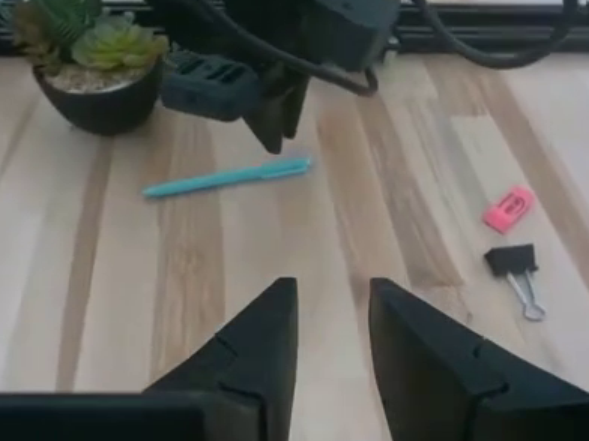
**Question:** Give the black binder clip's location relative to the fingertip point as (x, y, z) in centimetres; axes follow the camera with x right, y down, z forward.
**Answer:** (15.5, 2.5, 24.5)

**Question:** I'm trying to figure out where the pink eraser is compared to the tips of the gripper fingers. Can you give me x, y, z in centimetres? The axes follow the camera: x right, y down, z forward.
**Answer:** (16.7, -2.1, 28.1)

